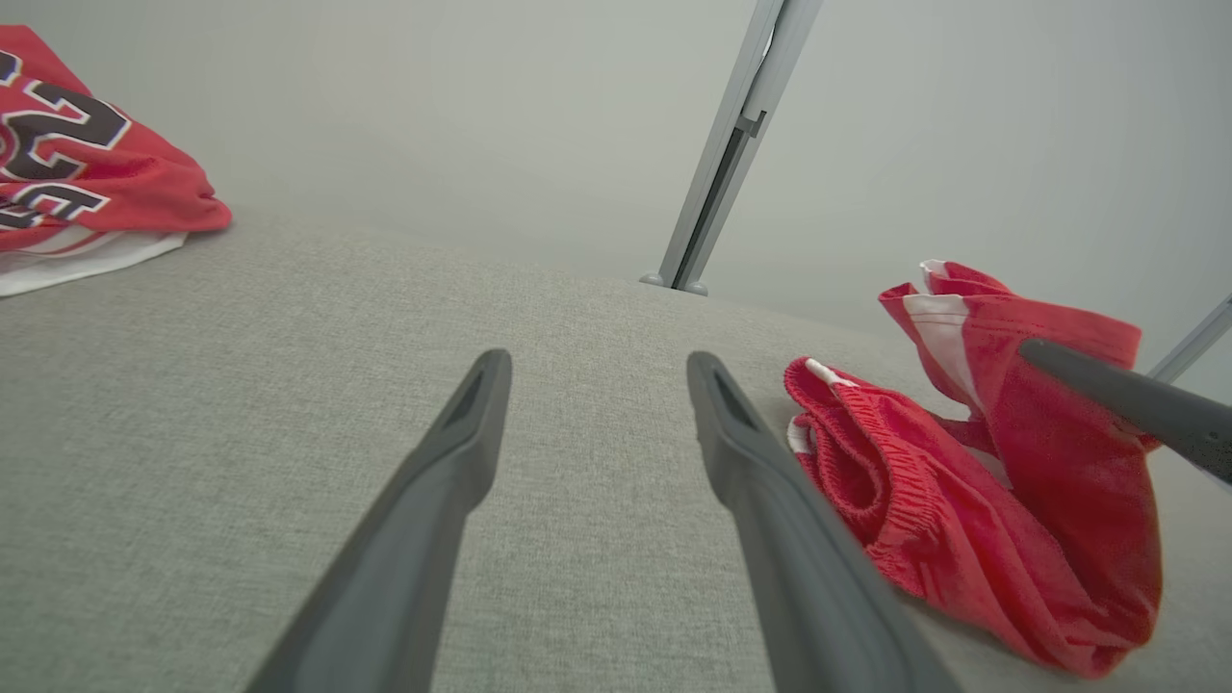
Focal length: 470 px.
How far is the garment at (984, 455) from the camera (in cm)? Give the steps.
True size ≈ 13.9 cm
Edges: (932, 604), (1040, 302)
Apparent size = √((1040 − 932)² + (604 − 302)²) = 321 px
Depth = focal length × true size ÷ apparent size = 470 × 13.9 ÷ 321 = 20.4 cm
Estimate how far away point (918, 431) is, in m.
0.23
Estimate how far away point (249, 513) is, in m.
0.17
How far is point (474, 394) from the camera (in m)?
0.09
